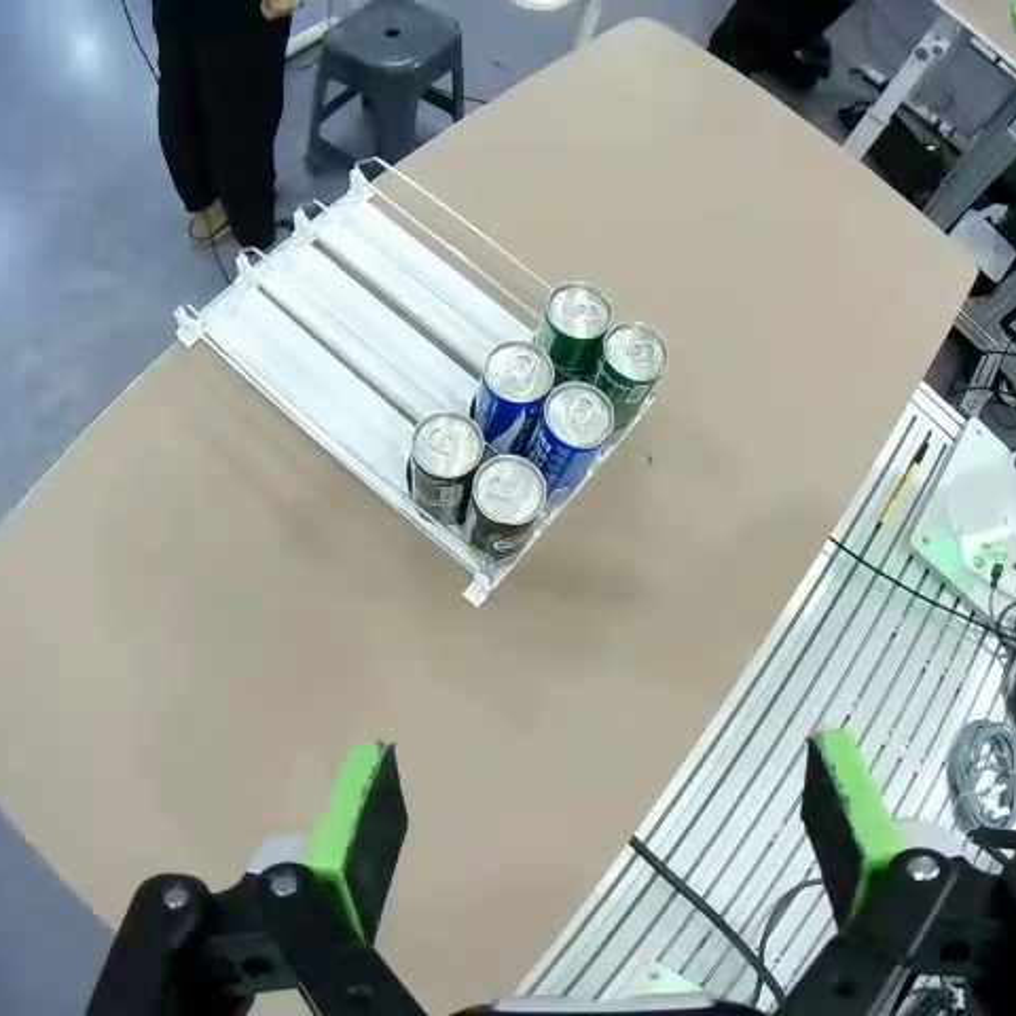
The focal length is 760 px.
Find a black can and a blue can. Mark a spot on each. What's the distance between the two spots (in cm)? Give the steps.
Black can: pixel (509, 485), depth ≈ 52.9 cm
Blue can: pixel (574, 428), depth ≈ 53.7 cm
Offset across the image ≈ 6.1 cm
Depth offset = 53.7 − 52.9 = 0.8 cm
Straight-line distance = √(offset across the image² + depth offset²) = √(6.1² + 0.8²) = 6.2 cm
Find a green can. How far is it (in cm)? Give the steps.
Pixel: (574, 322)
Edges: (542, 323), (602, 342)
Apparent span = √((602 − 542)² + (342 − 323)²) = 63 px
Physical span ≈ 4.8 cm
Distance from the camera = focal length × physical span ÷ apparent span = 760 × 4.8 ÷ 63 = 57.9 cm
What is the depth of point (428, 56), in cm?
141.5
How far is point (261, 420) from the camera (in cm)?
62.2
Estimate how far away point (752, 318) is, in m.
0.79
